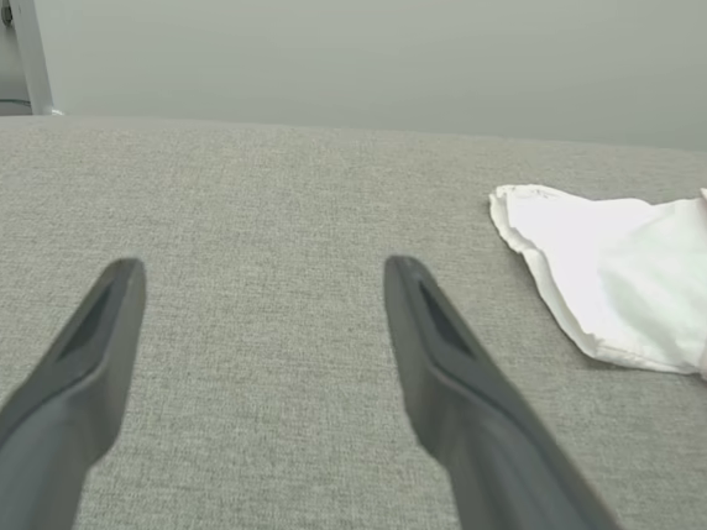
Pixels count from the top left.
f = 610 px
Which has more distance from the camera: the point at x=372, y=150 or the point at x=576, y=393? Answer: the point at x=372, y=150
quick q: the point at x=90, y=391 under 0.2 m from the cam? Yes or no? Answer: yes
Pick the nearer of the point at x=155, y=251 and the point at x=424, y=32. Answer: the point at x=155, y=251
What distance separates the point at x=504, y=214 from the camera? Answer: 0.336 m
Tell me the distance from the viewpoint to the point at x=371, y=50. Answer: 0.623 m
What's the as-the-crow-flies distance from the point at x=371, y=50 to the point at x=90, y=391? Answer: 0.601 m
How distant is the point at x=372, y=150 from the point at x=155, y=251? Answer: 0.176 m
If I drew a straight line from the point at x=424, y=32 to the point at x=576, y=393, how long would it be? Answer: 0.460 m
